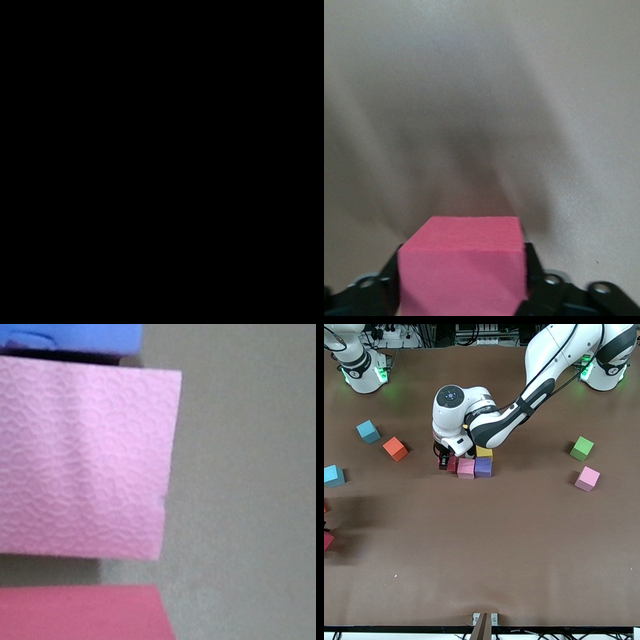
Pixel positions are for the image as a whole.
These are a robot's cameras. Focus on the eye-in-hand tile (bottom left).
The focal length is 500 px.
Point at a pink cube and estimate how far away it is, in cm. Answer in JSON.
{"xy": [80, 454], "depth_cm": 15.4}
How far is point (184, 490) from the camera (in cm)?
22.0
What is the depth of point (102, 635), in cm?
12.4
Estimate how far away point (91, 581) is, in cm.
23.3
